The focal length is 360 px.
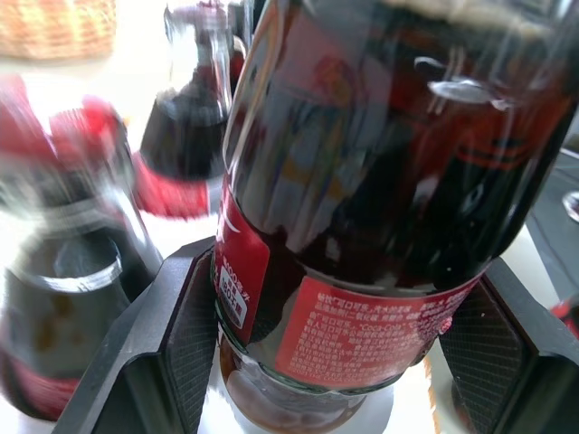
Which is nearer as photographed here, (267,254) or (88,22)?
(267,254)

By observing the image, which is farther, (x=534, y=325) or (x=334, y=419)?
(x=334, y=419)

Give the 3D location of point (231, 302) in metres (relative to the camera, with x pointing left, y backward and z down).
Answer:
(0.011, -0.068, 0.016)

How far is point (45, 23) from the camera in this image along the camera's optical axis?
14.58 inches

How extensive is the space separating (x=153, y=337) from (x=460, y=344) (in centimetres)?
6.1

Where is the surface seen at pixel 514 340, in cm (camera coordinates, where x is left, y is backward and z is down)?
(-3.8, -6.0, 2.1)

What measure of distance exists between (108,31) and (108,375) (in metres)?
0.469

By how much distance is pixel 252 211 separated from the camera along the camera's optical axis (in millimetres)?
58

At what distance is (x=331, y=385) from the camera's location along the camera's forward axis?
0.067 metres

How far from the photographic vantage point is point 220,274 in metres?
0.070

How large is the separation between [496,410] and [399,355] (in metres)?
0.020

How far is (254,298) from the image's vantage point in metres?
0.062

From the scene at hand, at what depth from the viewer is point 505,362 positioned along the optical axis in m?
0.062

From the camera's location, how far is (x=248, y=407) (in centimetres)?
8.8

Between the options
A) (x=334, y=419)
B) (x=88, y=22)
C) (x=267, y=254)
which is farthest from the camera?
(x=88, y=22)

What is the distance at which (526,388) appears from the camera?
0.060 m

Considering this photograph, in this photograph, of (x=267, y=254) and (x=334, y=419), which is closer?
(x=267, y=254)

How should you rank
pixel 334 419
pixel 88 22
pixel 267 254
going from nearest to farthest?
pixel 267 254 → pixel 334 419 → pixel 88 22

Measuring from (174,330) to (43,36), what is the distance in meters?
0.455

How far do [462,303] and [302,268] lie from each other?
0.040 metres

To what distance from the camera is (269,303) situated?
60 mm

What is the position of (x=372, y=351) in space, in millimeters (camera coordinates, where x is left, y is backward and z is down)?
(-14, -62, 23)
